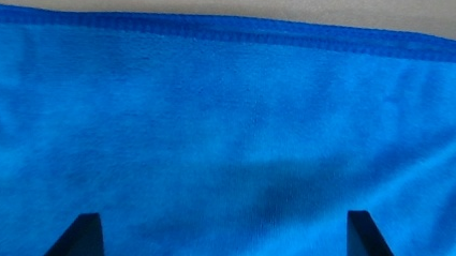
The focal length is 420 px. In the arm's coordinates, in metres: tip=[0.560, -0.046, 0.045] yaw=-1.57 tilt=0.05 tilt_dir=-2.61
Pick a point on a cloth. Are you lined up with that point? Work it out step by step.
Cloth: at (222, 139)
Where the gripper would land: (228, 173)
Offset right in the picture ≈ -0.002 m
Offset up in the picture ≈ 0.018 m
Picture right, in the arm's axes = (cos(yaw), sin(yaw)) = (cos(-1.57), sin(-1.57)) = (0.001, -1.000)
Picture up, in the arm's axes = (-sin(yaw), cos(yaw)) = (1.000, 0.001)
Move = offset right × picture right + offset up × picture up = -0.002 × (0.001, -1.000) + 0.018 × (1.000, 0.001) = (0.018, 0.002) m
Goal = tip + move = (0.560, -0.046) + (0.018, 0.002) = (0.578, -0.044) m
Distance to move = √(0.018² + 0.002²) = 0.018 m
Lined up (within 0.02 m)? 0.018 < 0.02, so yes
